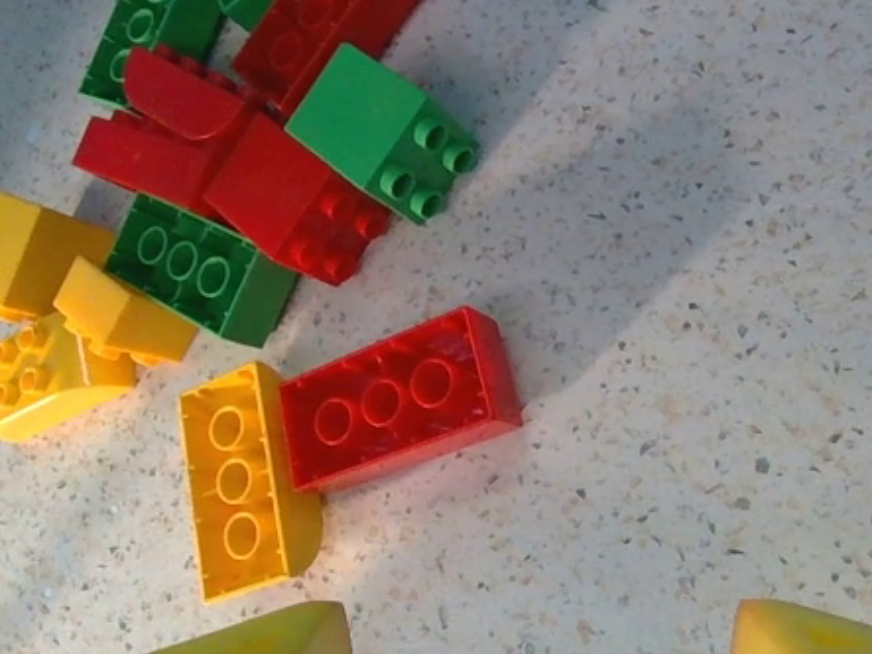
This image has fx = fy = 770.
<question>Which way, left or right, should the yellow brick @ column 24, row 247 be dragged across the image to reach the yellow lego @ column 256, row 528?</question>
<answer>right</answer>
<question>Which direction, right or left, gets the red lego @ column 422, row 394 over to the yellow lego @ column 256, row 528?</question>
<answer>left</answer>
<question>Does a forward move of 7 in take the gripper's fingertips past the yellow lego @ column 256, row 528? (Y/N)</question>
<answer>Y</answer>
<question>Will moving the gripper forward by 3 in overshoot the red lego @ column 422, row 394 at the fingertips? (Y/N)</question>
<answer>N</answer>
<question>On screen, is the yellow lego @ column 256, row 528 positioned down or up compared with the yellow brick @ column 24, row 247?</question>
<answer>down</answer>
